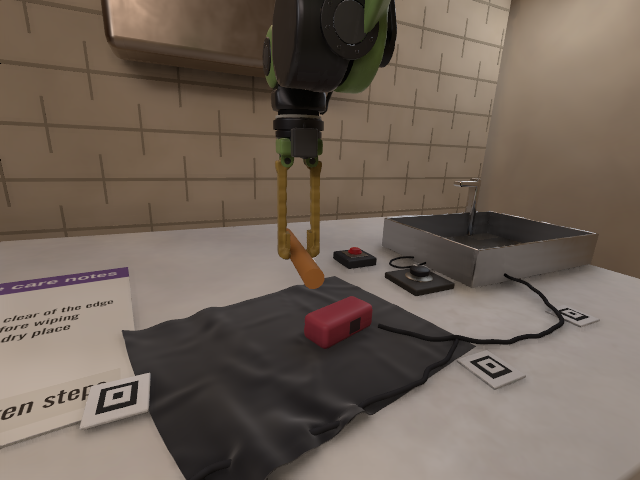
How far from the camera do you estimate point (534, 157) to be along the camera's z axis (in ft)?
5.792

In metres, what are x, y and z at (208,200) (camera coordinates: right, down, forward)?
(-0.469, -0.166, 1.367)

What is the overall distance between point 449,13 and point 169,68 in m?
1.367

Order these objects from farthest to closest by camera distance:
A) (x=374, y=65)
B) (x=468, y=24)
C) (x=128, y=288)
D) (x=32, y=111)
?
(x=468, y=24)
(x=32, y=111)
(x=128, y=288)
(x=374, y=65)

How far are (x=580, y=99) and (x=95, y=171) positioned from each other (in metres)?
2.132

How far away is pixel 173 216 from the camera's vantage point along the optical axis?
1.325 meters

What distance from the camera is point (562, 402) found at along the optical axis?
1.374 ft

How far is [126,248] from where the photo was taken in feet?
3.097

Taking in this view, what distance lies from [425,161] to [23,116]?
171.8 centimetres

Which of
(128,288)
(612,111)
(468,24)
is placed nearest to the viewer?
(128,288)

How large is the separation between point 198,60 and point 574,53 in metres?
1.719

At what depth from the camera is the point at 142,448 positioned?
0.333 meters

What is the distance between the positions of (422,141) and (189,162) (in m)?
1.190

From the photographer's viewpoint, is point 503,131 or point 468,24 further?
point 503,131

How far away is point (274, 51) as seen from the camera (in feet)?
1.144

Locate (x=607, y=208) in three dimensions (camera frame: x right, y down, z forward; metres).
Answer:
(1.319, -0.145, 1.492)

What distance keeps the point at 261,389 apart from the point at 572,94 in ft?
6.441

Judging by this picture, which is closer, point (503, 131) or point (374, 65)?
point (374, 65)

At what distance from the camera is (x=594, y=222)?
1.542 m

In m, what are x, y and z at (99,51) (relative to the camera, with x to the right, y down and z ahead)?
(-0.741, -0.633, 1.092)

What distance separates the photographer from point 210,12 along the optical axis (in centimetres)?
101.1

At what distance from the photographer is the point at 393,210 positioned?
5.887ft

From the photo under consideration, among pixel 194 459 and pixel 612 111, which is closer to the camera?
pixel 194 459
